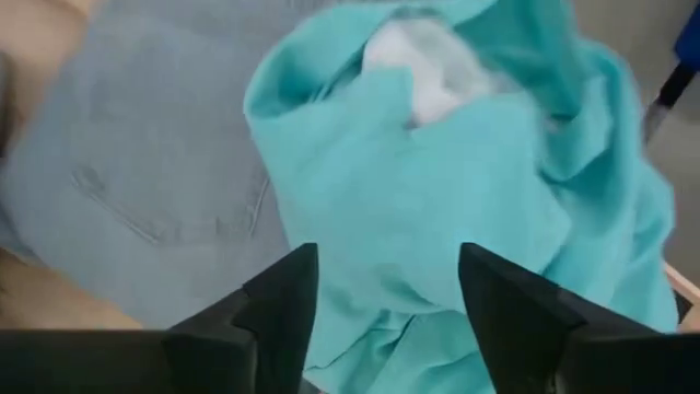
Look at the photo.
Measure the sideways offset of the jeans at (x=143, y=164) from the jaws.
Answer: Left by 0.152 meters.
Tell me the distance from the camera to the jeans at (x=143, y=164).
Answer: 0.237 meters.
